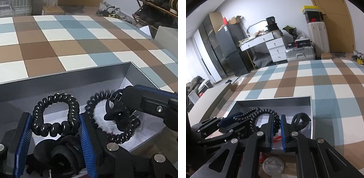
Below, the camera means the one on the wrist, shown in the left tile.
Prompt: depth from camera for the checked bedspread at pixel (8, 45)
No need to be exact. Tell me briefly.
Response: Depth: 28 centimeters.

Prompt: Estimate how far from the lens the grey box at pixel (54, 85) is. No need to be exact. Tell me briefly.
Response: Approximately 16 centimeters.

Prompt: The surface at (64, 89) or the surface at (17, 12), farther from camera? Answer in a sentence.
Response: The more distant is the surface at (17, 12).

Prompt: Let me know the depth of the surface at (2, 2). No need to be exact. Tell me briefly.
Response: Maybe 102 centimeters.

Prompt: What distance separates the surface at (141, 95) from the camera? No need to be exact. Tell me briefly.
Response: Estimated at 13 centimeters.

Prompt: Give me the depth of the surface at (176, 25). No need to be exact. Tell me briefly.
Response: 130 centimeters or so.

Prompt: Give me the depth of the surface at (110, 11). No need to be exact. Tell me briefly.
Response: Approximately 193 centimeters.

